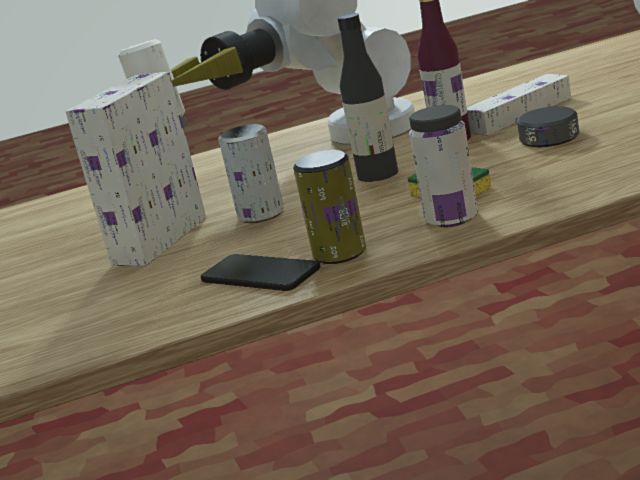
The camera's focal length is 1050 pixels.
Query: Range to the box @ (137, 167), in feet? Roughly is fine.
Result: Around 4 feet
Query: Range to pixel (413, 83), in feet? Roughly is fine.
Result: Around 16 feet
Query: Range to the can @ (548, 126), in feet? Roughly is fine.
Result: Around 5 feet
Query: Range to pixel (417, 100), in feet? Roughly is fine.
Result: Around 6 feet
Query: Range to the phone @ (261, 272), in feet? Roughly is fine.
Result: Around 4 feet
